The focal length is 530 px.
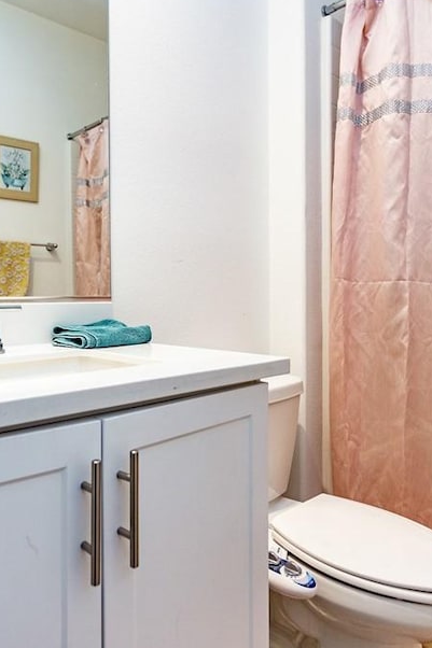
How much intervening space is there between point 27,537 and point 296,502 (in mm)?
1078

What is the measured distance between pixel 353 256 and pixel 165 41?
2.77 feet

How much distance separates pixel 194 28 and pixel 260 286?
0.79 meters

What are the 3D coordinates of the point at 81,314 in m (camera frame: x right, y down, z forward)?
(-0.32, -0.02, 1.25)

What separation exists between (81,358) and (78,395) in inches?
18.0

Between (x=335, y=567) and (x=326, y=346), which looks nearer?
(x=335, y=567)

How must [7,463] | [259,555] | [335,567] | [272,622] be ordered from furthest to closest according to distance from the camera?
[272,622]
[335,567]
[259,555]
[7,463]

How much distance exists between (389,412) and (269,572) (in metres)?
0.67

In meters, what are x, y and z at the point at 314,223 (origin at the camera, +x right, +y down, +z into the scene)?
(0.31, -0.33, 1.73)

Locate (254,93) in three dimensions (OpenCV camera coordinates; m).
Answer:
(0.12, -0.74, 1.69)

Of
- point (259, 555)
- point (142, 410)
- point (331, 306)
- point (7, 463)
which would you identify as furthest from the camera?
point (331, 306)

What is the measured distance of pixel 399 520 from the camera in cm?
138

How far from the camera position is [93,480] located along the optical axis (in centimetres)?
68

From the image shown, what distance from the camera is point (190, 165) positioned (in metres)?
1.48

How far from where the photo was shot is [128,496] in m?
0.73

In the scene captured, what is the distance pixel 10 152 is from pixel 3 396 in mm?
735

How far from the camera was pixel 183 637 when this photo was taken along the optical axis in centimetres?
83

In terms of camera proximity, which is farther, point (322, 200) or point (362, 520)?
point (322, 200)

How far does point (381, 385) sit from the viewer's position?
1.67m

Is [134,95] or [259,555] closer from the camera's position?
[259,555]

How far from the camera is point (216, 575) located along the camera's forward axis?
0.88 meters

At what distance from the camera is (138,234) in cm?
136

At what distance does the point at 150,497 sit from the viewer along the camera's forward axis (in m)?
0.77
